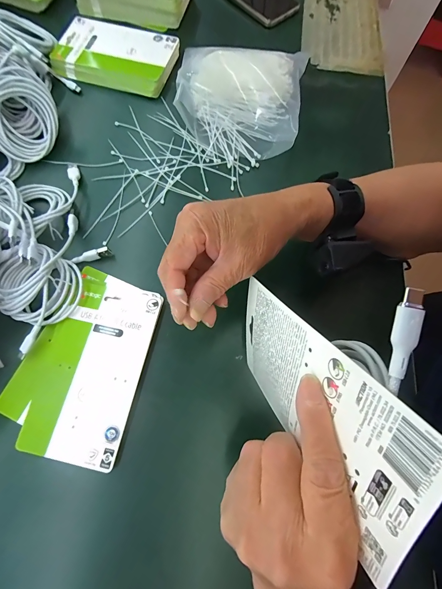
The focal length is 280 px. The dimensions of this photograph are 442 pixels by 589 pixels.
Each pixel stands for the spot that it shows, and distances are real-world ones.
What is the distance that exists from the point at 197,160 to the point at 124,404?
321 millimetres

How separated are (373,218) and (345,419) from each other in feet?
0.69

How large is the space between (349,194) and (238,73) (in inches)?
10.34

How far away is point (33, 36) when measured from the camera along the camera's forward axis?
16.07 inches

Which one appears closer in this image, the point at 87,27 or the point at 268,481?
the point at 268,481

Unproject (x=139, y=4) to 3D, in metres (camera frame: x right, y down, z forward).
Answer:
(-0.127, -0.452, 0.440)

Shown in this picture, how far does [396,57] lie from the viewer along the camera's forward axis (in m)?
1.27

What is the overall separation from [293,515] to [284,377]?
0.08 meters

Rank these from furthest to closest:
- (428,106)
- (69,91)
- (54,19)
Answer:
1. (428,106)
2. (54,19)
3. (69,91)

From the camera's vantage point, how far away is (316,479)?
0.479 ft

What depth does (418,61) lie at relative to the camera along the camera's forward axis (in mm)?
1324

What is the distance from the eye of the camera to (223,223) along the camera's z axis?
0.22m

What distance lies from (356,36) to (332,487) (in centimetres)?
62.3

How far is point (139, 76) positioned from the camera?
1.360 feet

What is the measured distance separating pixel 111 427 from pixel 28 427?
0.08 m

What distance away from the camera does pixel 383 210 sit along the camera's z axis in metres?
0.28

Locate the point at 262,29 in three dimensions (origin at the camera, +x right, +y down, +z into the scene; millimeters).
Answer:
(69, -440, 470)

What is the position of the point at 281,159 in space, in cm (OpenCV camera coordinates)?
(8.3, -18.2, 38.3)

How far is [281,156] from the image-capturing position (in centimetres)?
38.0

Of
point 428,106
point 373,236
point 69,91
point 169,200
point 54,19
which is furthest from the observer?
point 428,106

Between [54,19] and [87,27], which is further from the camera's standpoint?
[54,19]

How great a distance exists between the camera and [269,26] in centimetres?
46.3

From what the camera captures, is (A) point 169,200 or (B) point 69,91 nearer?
(A) point 169,200
